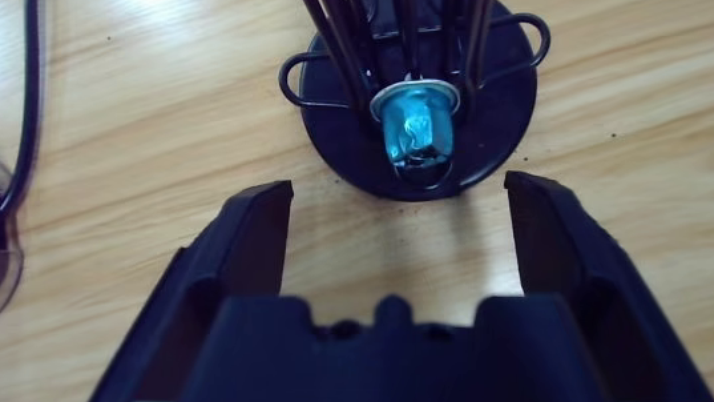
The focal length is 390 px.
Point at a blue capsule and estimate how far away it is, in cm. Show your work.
Pixel: (415, 132)
Edges: (411, 82), (427, 169)
Size in pixels = √((427 − 411)² + (169 − 82)²) = 88 px
Real size ≈ 3.5 cm
Depth = focal length × real size / size in pixels = 390 × 3.5 / 88 = 15.5 cm
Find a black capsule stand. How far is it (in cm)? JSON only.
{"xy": [354, 152], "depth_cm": 18.3}
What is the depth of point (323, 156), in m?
0.19
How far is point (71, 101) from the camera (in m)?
0.21
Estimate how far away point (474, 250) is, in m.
0.18
